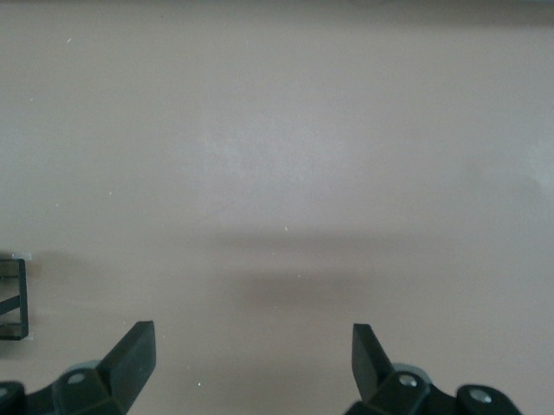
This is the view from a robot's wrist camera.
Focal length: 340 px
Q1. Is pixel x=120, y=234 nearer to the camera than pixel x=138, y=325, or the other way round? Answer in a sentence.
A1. The nearer one is pixel x=138, y=325.

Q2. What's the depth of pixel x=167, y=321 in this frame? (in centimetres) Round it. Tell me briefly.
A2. 54 cm, roughly.

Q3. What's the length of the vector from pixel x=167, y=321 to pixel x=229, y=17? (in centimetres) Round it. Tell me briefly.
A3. approx 49 cm

